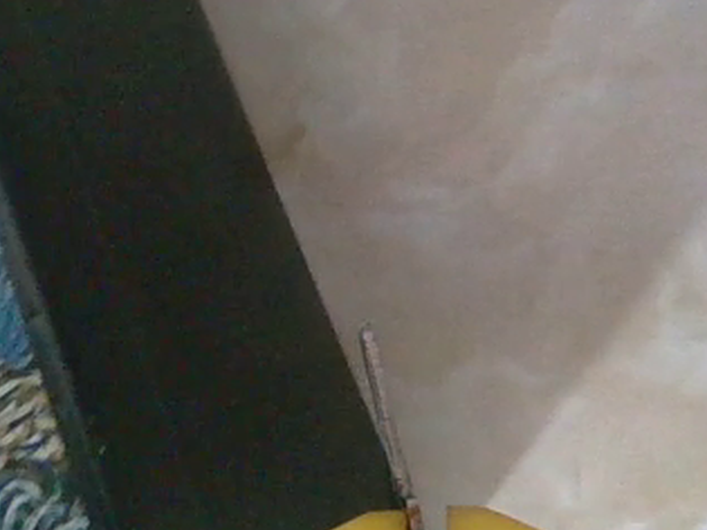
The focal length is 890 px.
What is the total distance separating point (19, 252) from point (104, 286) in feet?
0.037

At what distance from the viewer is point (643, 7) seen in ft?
0.541

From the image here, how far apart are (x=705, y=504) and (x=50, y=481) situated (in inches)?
4.39

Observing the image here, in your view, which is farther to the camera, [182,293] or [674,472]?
[674,472]

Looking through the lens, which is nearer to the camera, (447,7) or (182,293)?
(182,293)

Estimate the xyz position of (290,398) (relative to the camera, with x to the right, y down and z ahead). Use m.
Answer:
(-0.010, 0.022, 0.148)

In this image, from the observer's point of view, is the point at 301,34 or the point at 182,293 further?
the point at 301,34

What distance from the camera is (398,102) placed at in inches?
7.23

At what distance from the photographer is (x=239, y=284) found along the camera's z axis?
0.493 feet

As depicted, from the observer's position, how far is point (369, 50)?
0.187 meters

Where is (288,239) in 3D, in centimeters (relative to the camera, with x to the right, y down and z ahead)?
(-1.3, -0.5, 18.4)

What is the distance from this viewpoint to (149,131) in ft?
0.475

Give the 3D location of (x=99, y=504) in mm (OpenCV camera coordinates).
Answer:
(-28, 27, 102)

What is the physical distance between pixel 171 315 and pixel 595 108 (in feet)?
0.300

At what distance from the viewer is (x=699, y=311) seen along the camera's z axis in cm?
15.8

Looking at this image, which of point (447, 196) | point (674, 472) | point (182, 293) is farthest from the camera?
point (447, 196)

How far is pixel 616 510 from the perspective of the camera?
0.529ft

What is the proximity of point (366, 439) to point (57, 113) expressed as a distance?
0.085 metres

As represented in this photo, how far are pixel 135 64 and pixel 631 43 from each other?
9.2 centimetres

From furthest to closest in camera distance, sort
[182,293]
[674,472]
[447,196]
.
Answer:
1. [447,196]
2. [674,472]
3. [182,293]

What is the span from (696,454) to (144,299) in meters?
0.101

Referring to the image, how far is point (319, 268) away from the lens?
7.40 inches

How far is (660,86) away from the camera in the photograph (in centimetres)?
16.3
